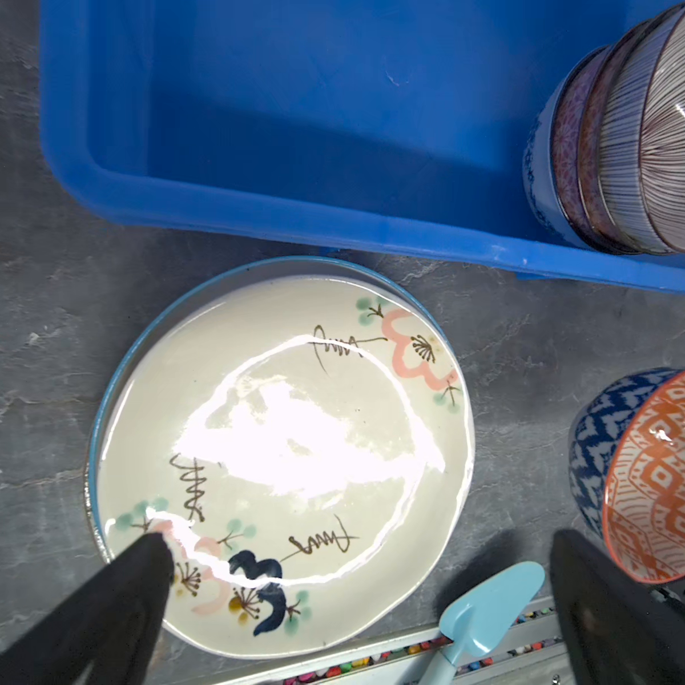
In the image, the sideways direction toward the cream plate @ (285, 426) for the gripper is left.
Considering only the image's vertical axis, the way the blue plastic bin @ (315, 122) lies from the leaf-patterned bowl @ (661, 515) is up.
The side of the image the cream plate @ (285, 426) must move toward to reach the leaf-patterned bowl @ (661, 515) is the right.
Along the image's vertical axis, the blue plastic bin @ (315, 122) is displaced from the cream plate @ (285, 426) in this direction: up.
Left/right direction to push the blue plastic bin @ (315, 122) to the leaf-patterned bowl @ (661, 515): right.
